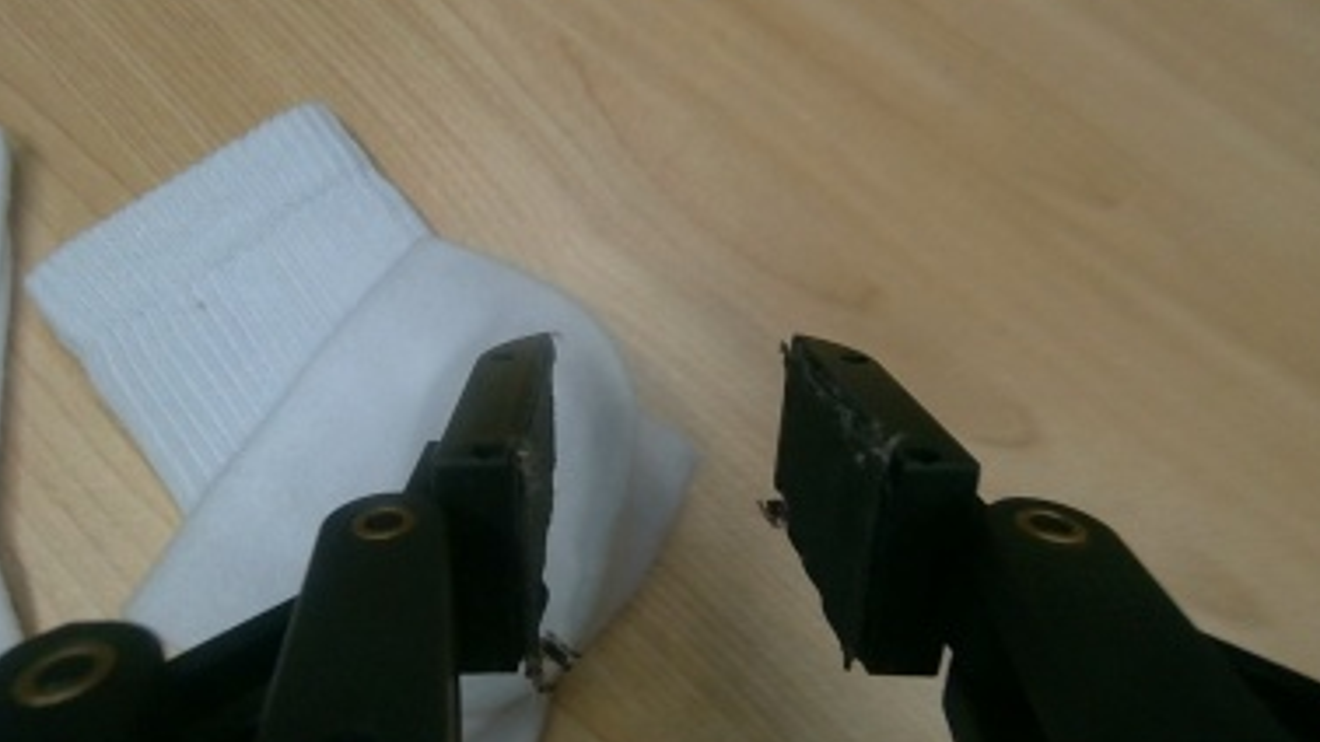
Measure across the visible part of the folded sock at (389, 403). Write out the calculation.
True size ≈ 8.8 cm
Edge pixels: (172, 539), (564, 294)
Size in the image = √((564 − 172)² + (539 − 294)²) = 462 px
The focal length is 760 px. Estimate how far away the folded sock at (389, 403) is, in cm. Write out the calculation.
Distance from the camera = focal length × true size / size in the image = 760 × 8.8 / 462 = 14.5 cm
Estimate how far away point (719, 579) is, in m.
0.144
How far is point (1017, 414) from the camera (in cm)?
15.9
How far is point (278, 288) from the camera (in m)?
0.160
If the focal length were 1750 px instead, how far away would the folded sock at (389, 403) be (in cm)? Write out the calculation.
Distance from the camera = focal length × true size / size in the image = 1750 × 8.8 / 462 = 33.3 cm
